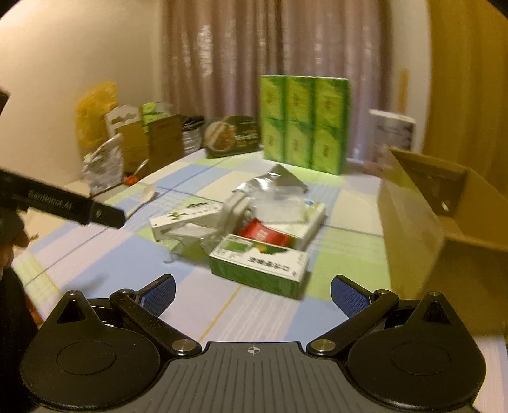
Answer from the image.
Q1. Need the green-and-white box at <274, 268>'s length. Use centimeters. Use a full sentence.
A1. The real-world length of the green-and-white box at <274, 268> comes to approximately 11.5 centimeters.

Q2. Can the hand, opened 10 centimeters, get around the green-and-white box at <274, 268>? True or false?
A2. true

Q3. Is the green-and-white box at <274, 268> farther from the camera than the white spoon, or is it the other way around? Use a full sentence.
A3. Out of the green-and-white box at <274, 268> and the white spoon, the one further from the camera is the white spoon.

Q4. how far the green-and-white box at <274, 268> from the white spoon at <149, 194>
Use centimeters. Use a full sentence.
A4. The straight-line distance between the green-and-white box at <274, 268> and the white spoon at <149, 194> is 38.1 centimeters.

